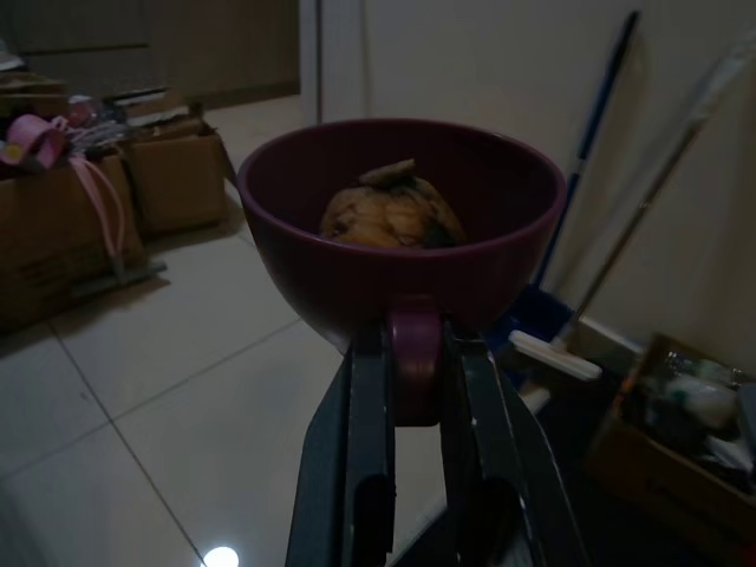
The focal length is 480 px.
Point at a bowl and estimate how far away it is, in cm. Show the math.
Position in the image: (402, 226)
Endpoints: (247, 159), (521, 290)
Apparent size = √((521 − 247)² + (290 − 159)²) = 304 px
Actual size ≈ 8.3 cm
Distance = focal length × actual size ÷ apparent size = 480 × 8.3 ÷ 304 = 13.1 cm
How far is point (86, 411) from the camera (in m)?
0.938
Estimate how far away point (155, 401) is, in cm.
96.6
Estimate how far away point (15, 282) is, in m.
1.033
